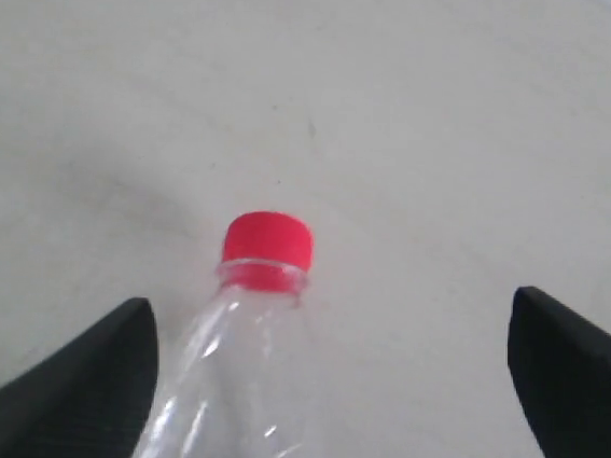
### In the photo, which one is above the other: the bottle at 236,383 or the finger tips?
the finger tips

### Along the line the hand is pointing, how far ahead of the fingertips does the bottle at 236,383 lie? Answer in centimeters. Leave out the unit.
6.1

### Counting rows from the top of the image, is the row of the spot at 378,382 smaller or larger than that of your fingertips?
larger

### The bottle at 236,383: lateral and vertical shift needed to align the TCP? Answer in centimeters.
3.6 left / 6.8 down

